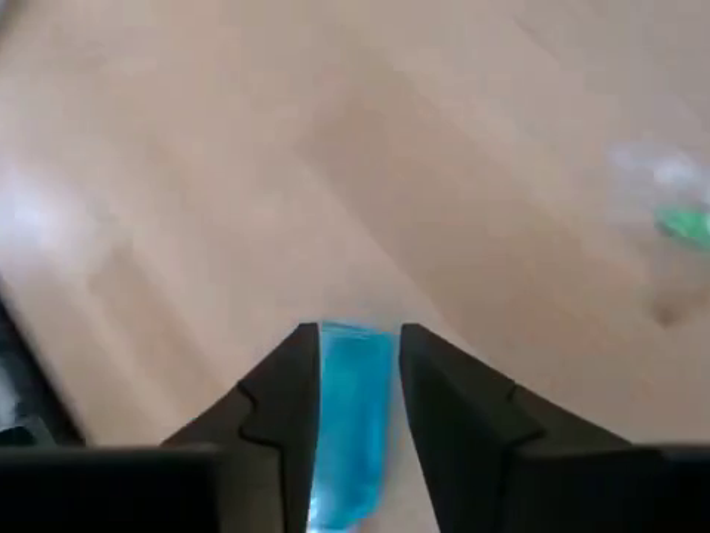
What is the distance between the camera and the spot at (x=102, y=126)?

I'd say 22.3 centimetres.

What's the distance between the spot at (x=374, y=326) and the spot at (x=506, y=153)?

Estimated: 7.4 centimetres.

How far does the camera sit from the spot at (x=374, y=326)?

That's 17.7 centimetres.

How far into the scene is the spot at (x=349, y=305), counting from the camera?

Roughly 18.0 centimetres from the viewpoint.

